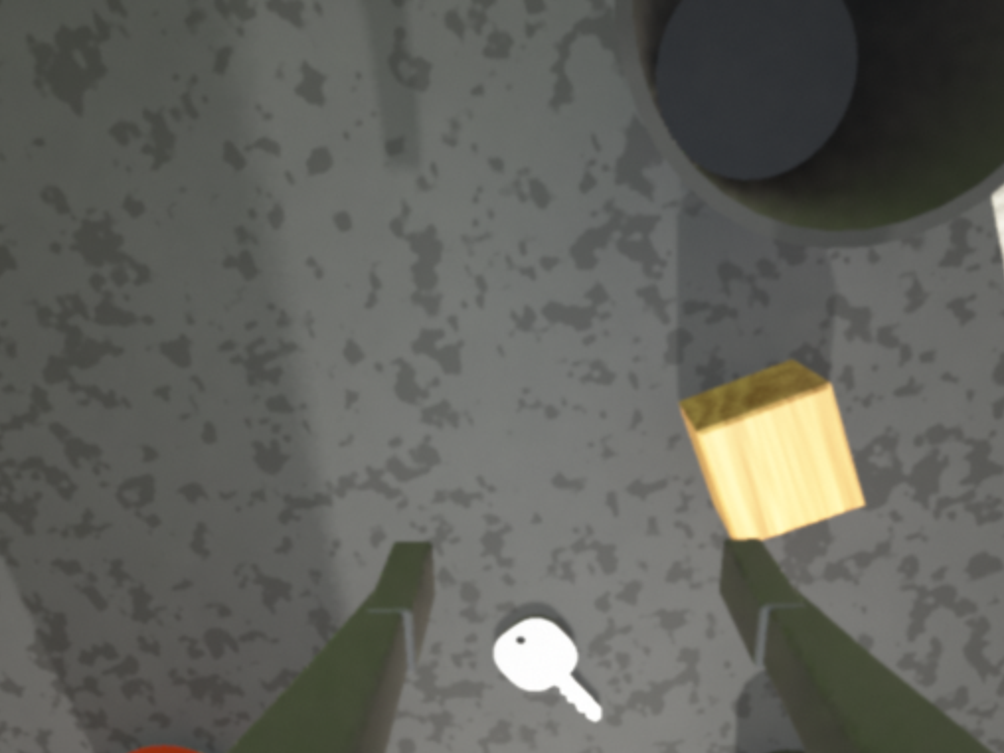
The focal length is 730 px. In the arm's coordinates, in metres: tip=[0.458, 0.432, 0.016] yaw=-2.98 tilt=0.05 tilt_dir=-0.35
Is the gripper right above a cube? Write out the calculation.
Cube: pixel (773, 451)
Going straight down, the gripper lands at: (576, 480)
Offset right in the image: about 0.051 m
Offset up in the image: about 0.021 m
Image right, in the arm's axes = (cos(yaw), sin(yaw)) = (cos(-2.98), sin(-2.98)) = (-0.987, -0.161)
Image up, in the arm's axes = (-sin(yaw), cos(yaw)) = (0.161, -0.987)
Move = offset right * image right + offset up * image up = 0.051 * (-0.987, -0.161) + 0.021 * (0.161, -0.987) = (-0.047, -0.029) m
New position = tip + move = (0.458, 0.432) + (-0.047, -0.029) = (0.411, 0.403) m
Length of the move = sqrt((-0.047)^2 + (-0.029)^2) = 0.055 m
Lined up (within 0.02 m)? 0.055 >= 0.02, so no
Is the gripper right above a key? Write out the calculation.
Key: pixel (542, 659)
Going straight down, the gripper lands at: (576, 480)
Offset right in the image: about -0.010 m
Offset up in the image: about -0.064 m
Image right, in the arm's axes = (cos(yaw), sin(yaw)) = (cos(-2.98), sin(-2.98)) = (-0.987, -0.161)
Image up, in the arm's axes = (-sin(yaw), cos(yaw)) = (0.161, -0.987)
Move = offset right * image right + offset up * image up = -0.010 * (-0.987, -0.161) + (-0.064) * (0.161, -0.987) = (0.000, 0.065) m
New position = tip + move = (0.458, 0.432) + (0.000, 0.065) = (0.458, 0.497) m
Length of the move = sqrt(0.000^2 + 0.065^2) = 0.065 m
Lined up (within 0.02 m)? 0.065 >= 0.02, so no
